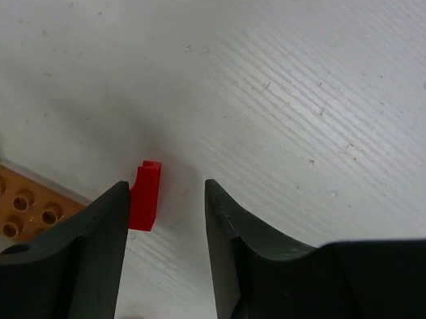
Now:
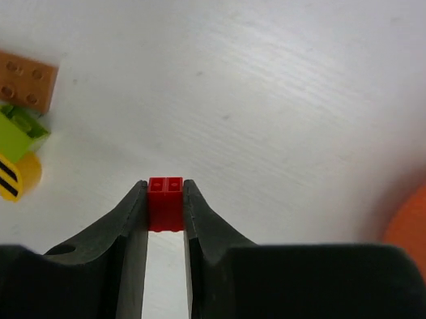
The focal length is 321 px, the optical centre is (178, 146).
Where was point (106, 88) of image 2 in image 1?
[157, 251]
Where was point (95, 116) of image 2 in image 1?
[138, 279]
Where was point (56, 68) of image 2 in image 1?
hidden
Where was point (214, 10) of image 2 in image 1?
[311, 184]
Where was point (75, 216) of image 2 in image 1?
out of view
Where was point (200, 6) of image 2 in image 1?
[294, 176]
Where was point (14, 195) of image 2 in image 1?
out of view
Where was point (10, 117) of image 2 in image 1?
hidden
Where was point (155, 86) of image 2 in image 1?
hidden
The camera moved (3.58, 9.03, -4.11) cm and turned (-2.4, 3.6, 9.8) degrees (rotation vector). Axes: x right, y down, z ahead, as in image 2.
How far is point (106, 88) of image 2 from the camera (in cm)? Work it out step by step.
In image 1: (157, 251)
Lens distortion: small
With the camera's turn undone = (157, 251) rotated by (2.4, -3.6, -9.8) degrees = (154, 241)
Parallax in y = 241 - 88 = 153 px
Pixels from centre = 241 - 146 = 95 px
Depth = (focal length * move down - pixels from centre * move ahead) / parallax = (321 * 9.03 - 95 * (-4.11)) / 153 = (2898.63 - (-390.45)) / 153 = 3289.08 / 153 = 21.5 cm
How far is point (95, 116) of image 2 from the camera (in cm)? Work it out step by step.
In image 1: (138, 279)
Lens distortion: small
With the camera's turn undone = (138, 279) rotated by (2.4, -3.6, -9.8) degrees = (140, 271)
Parallax in y = 271 - 116 = 155 px
Pixels from centre = 271 - 146 = 125 px
Depth = (focal length * move down - pixels from centre * move ahead) / parallax = (321 * 9.03 - 125 * (-4.11)) / 155 = (2898.63 - (-513.75)) / 155 = 3412.38 / 155 = 22.0 cm
